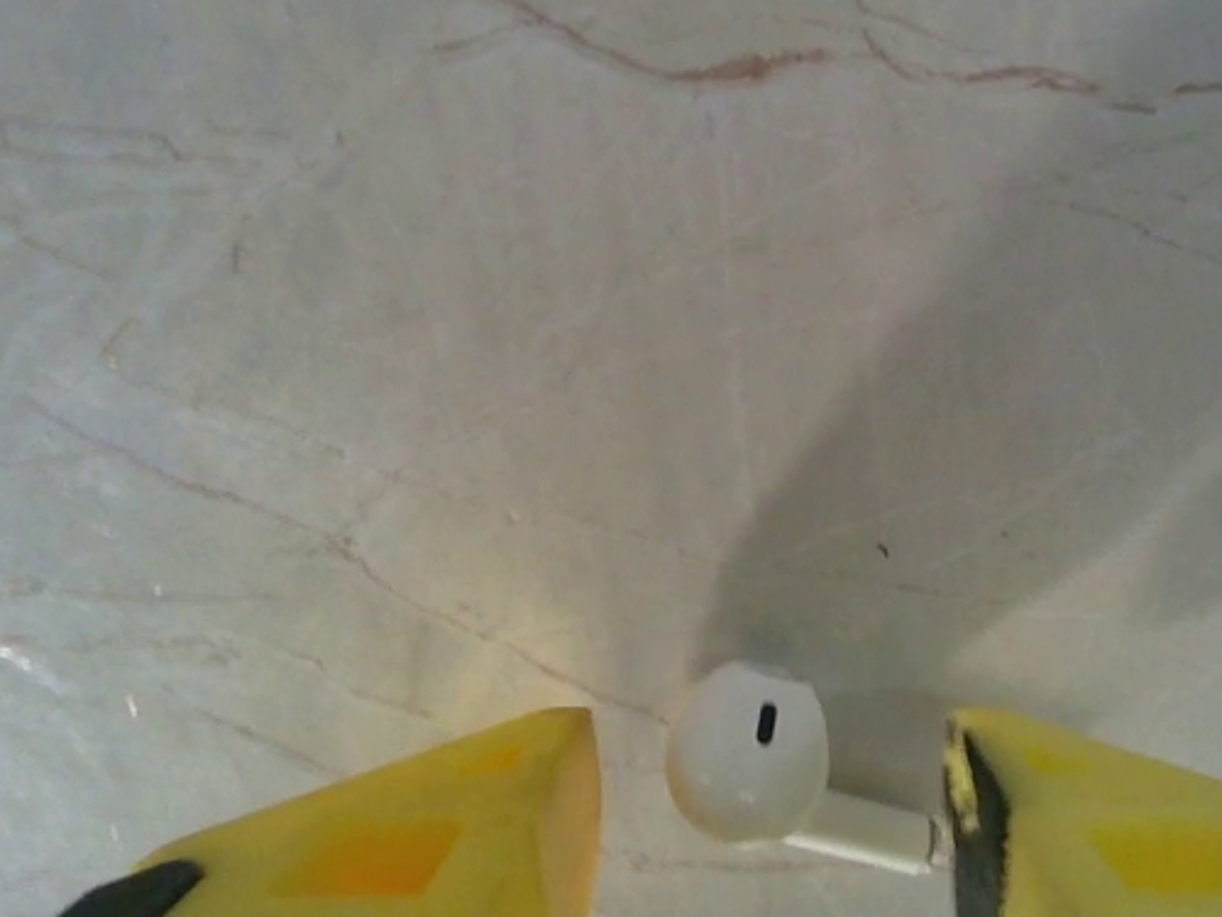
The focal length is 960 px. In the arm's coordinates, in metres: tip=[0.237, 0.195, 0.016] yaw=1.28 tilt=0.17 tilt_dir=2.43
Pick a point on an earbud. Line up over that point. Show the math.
Earbud: at (746, 747)
Spot straight below the gripper: (771, 759)
Gap right in the image ≈ -0.002 m
Gap up in the image ≈ 0.005 m
Image right, in the arm's axes = (cos(yaw), sin(yaw)) = (cos(1.28), sin(1.28)) = (0.287, 0.958)
Image up, in the arm's axes = (-sin(yaw), cos(yaw)) = (-0.958, 0.287)
Move = gap right × image right + gap up × image up = -0.002 × (0.287, 0.958) + 0.005 × (-0.958, 0.287) = (-0.005, 0.000) m
New position = tip + move = (0.237, 0.195) + (-0.005, 0.000) = (0.232, 0.195) m
Distance to move = √((-0.005)² + 0.000²) = 0.005 m
Lined up before moving (within 0.02 m)? 0.005 < 0.02, so yes
